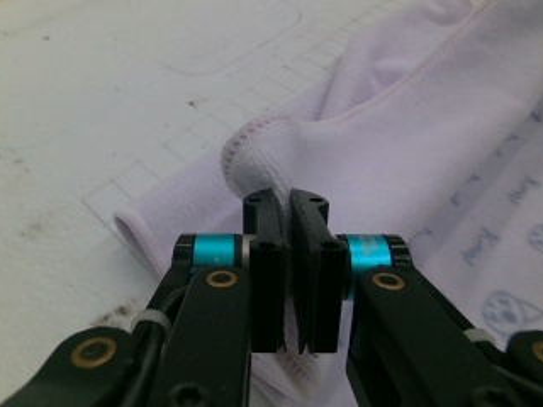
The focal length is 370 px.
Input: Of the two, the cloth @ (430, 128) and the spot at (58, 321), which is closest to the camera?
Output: The spot at (58, 321) sits closer.
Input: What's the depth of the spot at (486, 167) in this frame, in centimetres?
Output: Looks like 23.3 centimetres.
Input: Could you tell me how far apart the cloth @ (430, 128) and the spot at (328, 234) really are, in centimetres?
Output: Close to 13.9 centimetres.
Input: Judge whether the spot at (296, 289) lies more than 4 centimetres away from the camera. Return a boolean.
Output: true
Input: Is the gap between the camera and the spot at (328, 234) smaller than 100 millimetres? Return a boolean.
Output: true
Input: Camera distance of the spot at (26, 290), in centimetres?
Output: The spot at (26, 290) sits about 16.4 centimetres away.
